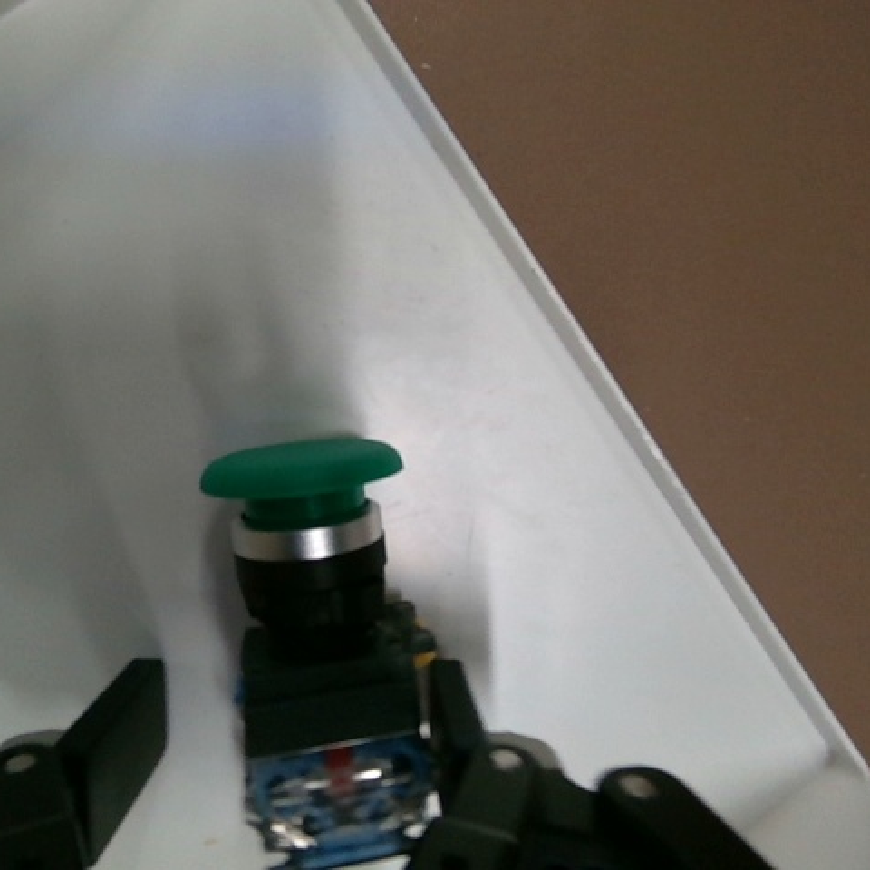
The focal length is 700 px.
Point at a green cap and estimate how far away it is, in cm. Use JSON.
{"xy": [296, 484], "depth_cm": 12.4}
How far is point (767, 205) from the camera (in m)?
0.226
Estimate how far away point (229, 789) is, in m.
0.156
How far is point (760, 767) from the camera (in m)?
0.168
